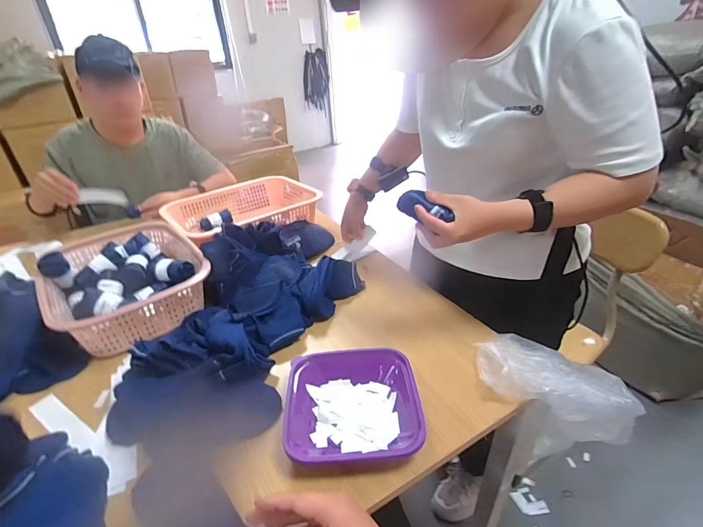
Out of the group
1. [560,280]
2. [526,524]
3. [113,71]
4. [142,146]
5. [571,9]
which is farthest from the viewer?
[142,146]

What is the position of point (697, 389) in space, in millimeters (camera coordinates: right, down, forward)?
(1185, 430, 1295)

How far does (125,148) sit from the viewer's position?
1.36 metres

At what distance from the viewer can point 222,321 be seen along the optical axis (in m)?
0.67

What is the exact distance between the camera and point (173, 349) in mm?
577

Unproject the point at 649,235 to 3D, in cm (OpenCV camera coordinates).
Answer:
(74.1, -6.9, 93.8)

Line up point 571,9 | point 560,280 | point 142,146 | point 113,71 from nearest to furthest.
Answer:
point 571,9 → point 560,280 → point 113,71 → point 142,146

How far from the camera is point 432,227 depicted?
562 mm

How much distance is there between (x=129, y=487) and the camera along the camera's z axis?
19.50 inches

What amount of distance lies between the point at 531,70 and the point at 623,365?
4.451 ft

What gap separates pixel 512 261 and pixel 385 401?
0.35 meters

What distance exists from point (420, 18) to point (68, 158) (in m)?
1.36

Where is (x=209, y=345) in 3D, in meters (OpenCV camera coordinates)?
(-0.228, 0.132, 0.608)

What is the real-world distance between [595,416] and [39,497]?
0.73 meters

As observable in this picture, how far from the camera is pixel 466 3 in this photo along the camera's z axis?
1.814ft

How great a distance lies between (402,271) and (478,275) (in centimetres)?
20.9

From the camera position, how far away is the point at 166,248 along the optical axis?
1016mm

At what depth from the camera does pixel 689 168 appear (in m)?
2.02

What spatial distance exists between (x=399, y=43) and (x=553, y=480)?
1.29 meters

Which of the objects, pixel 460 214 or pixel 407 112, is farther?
pixel 407 112

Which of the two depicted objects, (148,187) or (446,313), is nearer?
(446,313)

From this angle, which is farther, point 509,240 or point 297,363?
point 509,240

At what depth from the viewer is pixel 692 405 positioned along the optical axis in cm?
127.6
